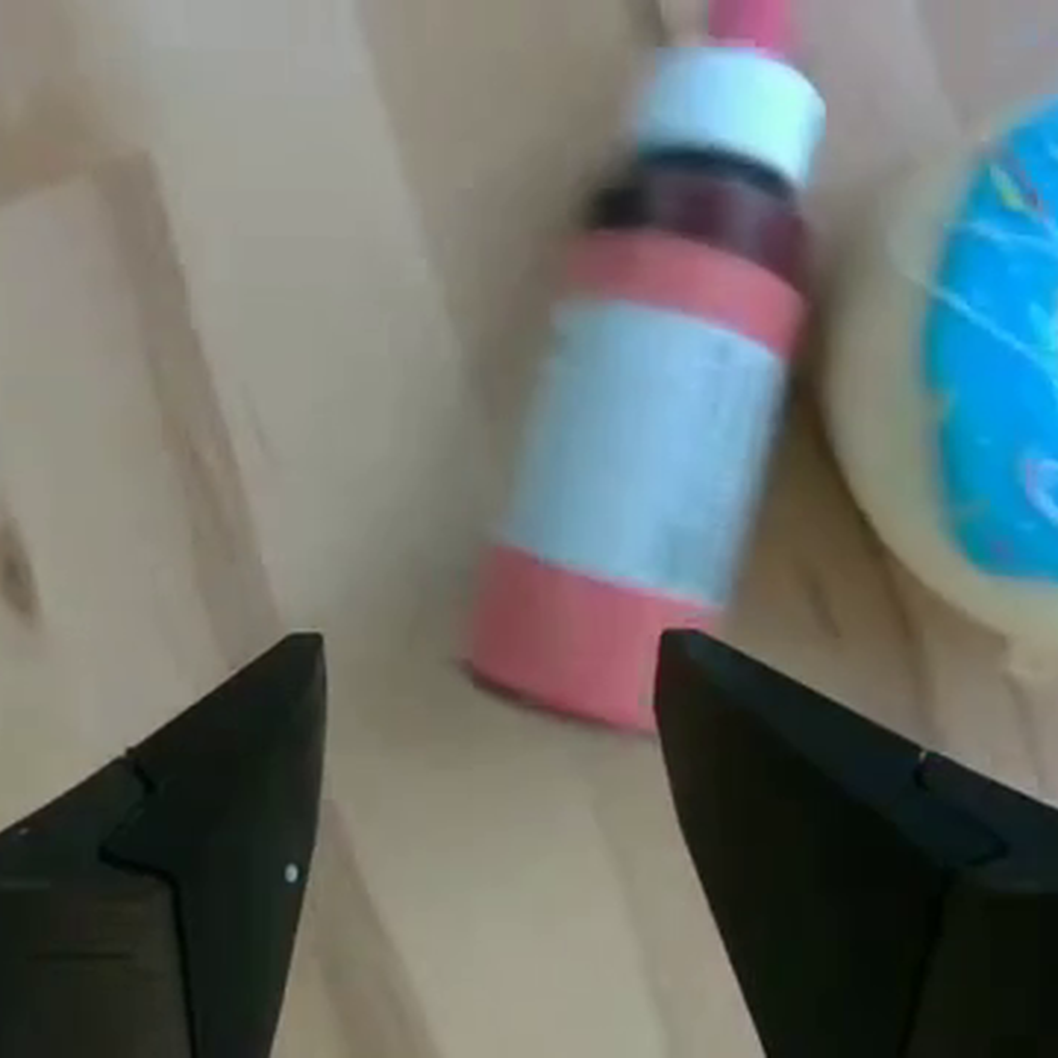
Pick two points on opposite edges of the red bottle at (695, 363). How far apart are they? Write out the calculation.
Actual span ≈ 3.4 cm
Edge pixels: (551, 325), (787, 387)
Span in the image = √((787 - 551)² + (387 - 325)²) = 244 px
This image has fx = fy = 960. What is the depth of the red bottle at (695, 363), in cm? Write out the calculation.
Distance from the camera = focal length × actual span / span in the image = 960 × 3.4 / 244 = 13.4 cm
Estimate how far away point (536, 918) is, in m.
0.163
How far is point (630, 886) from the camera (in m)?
0.160
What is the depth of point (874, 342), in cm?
13.5
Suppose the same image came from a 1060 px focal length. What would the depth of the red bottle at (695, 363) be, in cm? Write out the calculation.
Distance from the camera = focal length × actual span / span in the image = 1060 × 3.4 / 244 = 14.8 cm
